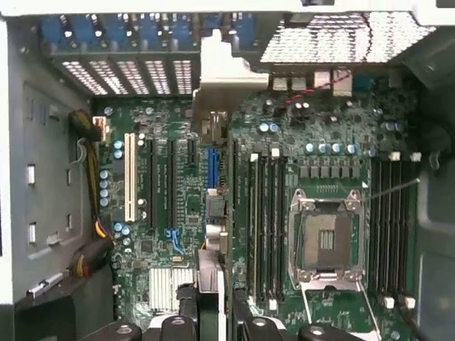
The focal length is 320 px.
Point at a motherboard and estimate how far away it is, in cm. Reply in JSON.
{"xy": [308, 180], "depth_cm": 32.3}
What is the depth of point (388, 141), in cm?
32.1
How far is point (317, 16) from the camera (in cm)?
20.9
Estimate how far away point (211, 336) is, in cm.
12.7
